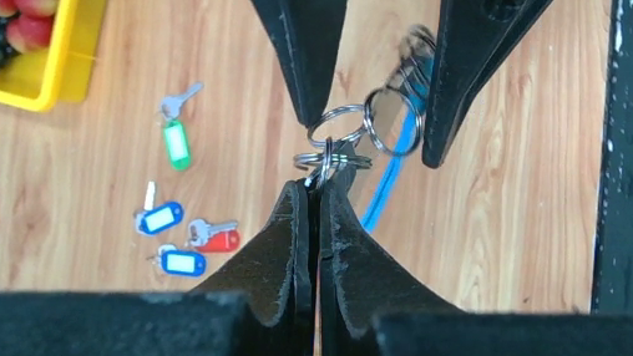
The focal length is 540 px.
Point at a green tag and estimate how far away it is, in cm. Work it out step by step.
Pixel: (176, 142)
Endpoints: (172, 120), (182, 170)
Size in pixels = √((182 - 172)² + (170 - 120)²) = 51 px
Physical size ≈ 4.9 cm
Depth = focal length × physical size / size in pixels = 540 × 4.9 / 51 = 51.9 cm
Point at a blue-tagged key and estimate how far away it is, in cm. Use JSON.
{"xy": [165, 214], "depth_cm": 51.7}
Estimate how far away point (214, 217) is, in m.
0.501
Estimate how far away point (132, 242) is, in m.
0.532
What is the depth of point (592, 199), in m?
0.390
